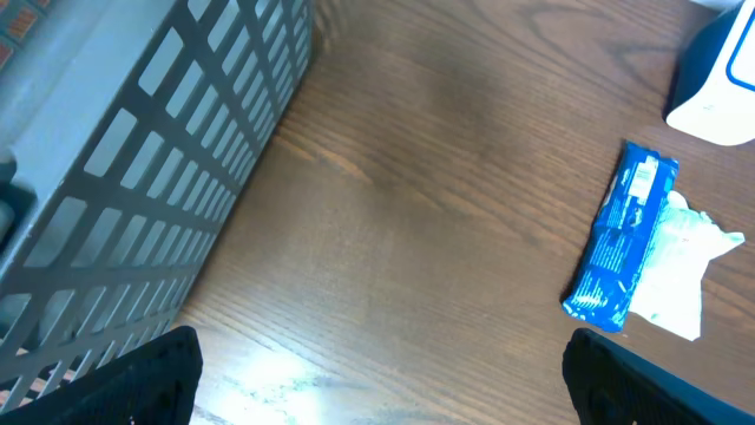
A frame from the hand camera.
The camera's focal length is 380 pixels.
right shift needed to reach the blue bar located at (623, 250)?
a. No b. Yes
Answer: b
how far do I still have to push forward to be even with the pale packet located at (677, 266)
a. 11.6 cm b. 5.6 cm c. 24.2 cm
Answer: c
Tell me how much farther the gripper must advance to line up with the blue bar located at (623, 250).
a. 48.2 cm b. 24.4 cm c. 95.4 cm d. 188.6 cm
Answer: b
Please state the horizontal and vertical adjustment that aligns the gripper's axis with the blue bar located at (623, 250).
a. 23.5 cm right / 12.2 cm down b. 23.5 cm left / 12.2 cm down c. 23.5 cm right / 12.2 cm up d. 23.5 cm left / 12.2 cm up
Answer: a
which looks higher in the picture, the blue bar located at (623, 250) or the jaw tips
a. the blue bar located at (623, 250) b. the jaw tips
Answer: a
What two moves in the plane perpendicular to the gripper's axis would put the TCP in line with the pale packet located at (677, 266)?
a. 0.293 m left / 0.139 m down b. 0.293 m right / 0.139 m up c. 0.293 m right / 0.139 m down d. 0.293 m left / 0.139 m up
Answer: c
